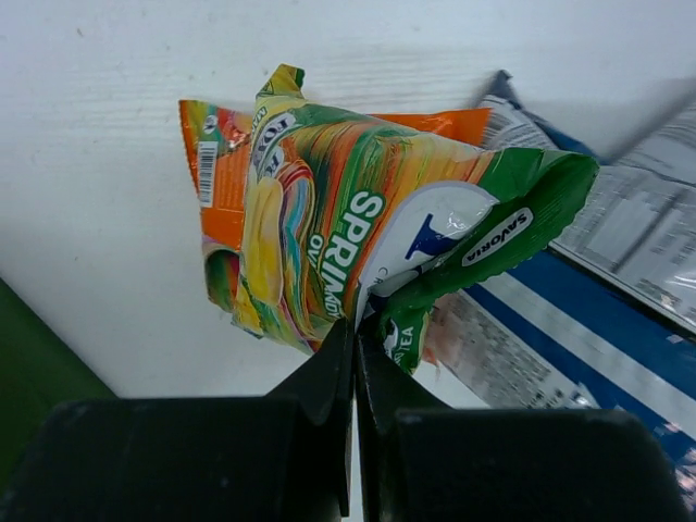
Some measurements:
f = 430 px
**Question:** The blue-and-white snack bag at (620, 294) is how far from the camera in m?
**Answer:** 0.154 meters

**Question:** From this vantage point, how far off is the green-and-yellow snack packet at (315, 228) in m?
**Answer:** 0.139 meters

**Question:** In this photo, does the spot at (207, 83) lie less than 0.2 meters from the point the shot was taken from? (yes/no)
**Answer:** No

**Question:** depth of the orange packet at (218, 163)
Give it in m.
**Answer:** 0.234 meters

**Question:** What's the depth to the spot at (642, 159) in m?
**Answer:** 0.221 meters

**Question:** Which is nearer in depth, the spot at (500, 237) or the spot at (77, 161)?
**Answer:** The spot at (500, 237)

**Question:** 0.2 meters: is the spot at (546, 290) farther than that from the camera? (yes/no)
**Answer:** No

